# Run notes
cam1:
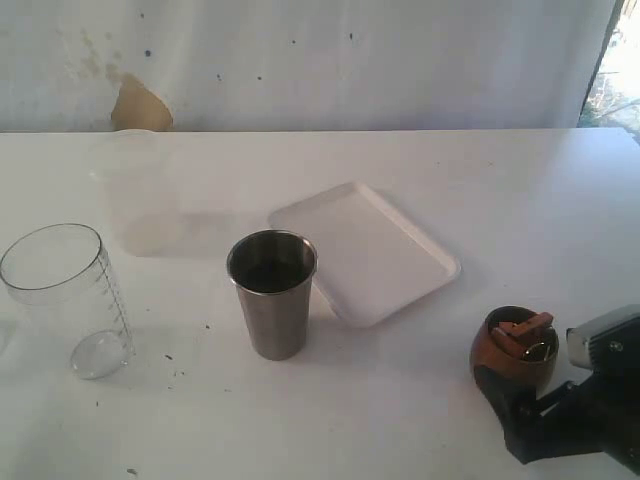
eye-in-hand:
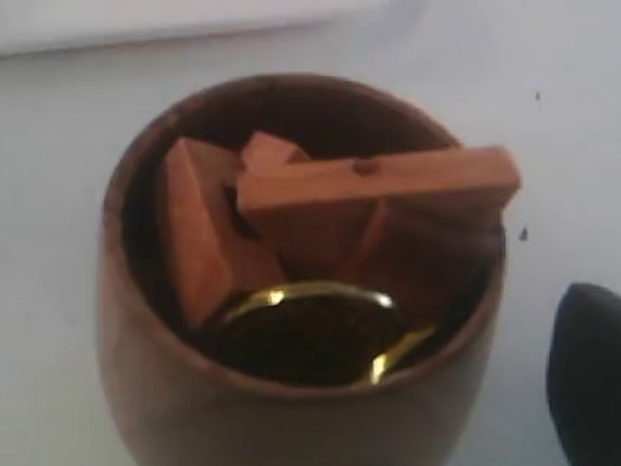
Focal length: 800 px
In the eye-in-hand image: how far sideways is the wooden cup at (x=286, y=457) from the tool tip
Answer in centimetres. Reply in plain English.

My estimate is 0.6 centimeters right.

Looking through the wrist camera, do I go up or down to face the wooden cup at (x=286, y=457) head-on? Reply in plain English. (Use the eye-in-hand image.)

Nudge it down.

